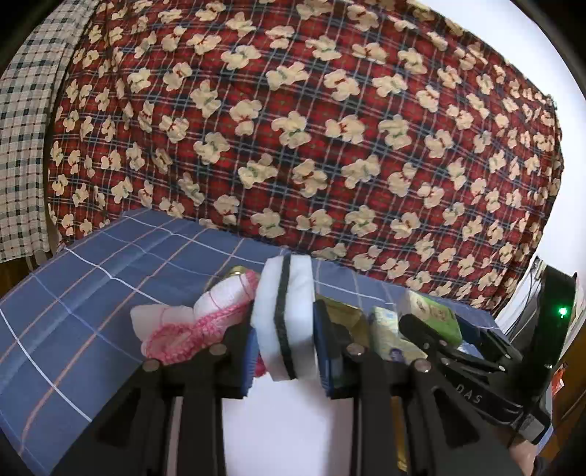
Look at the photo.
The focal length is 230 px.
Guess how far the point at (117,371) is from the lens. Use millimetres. It's 149 mm away.
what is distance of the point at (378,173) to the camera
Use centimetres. It's about 40.2 cm away.
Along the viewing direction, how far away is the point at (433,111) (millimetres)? It's roughly 325 mm from the lens.
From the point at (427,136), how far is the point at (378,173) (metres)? 0.144 m
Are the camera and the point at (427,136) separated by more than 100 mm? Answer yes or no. yes
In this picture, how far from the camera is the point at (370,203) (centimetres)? Roughly 43.5 cm.
